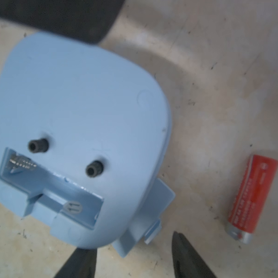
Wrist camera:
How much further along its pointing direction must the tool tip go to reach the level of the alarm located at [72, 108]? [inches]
0.3 in
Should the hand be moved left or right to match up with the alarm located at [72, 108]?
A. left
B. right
A
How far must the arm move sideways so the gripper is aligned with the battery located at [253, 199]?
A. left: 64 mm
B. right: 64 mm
B
